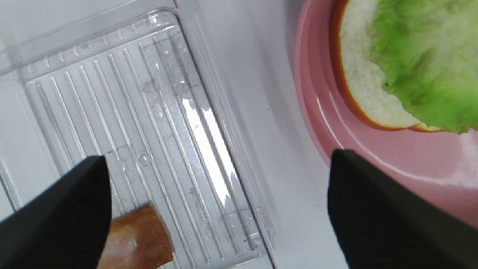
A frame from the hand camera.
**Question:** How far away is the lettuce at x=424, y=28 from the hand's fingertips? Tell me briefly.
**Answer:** The lettuce at x=424, y=28 lies roughly 17.8 centimeters from the fingertips.

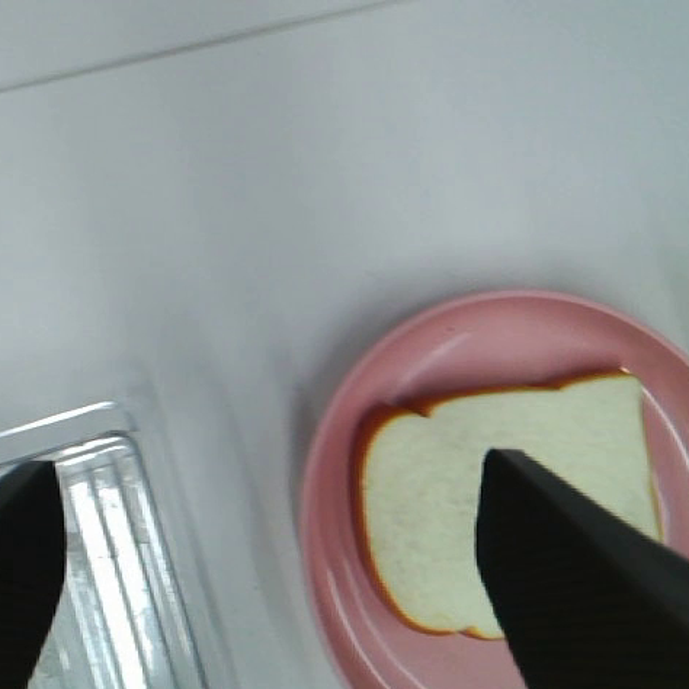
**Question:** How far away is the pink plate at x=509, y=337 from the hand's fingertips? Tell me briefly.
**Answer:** The pink plate at x=509, y=337 lies roughly 24.4 centimeters from the fingertips.

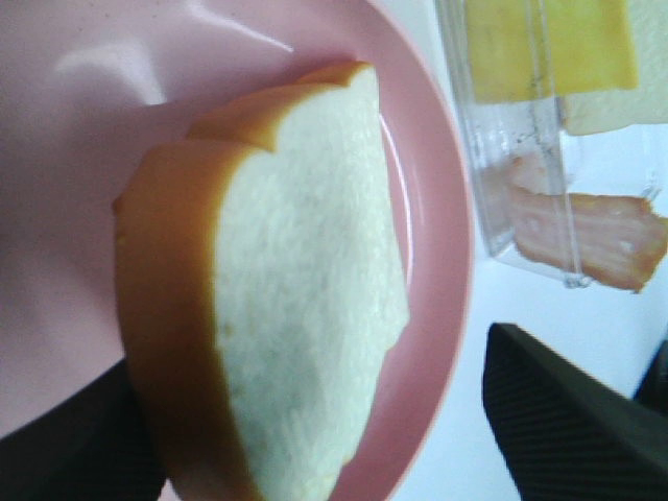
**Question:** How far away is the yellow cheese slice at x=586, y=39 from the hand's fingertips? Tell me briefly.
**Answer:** The yellow cheese slice at x=586, y=39 lies roughly 16.6 centimeters from the fingertips.

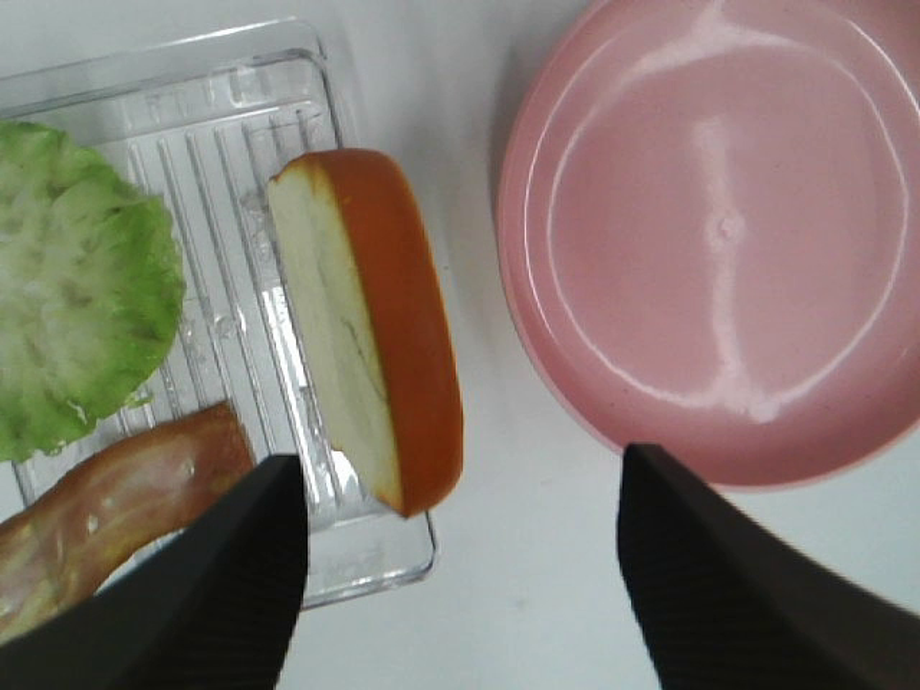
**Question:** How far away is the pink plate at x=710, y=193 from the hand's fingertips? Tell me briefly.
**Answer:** The pink plate at x=710, y=193 lies roughly 22.4 centimeters from the fingertips.

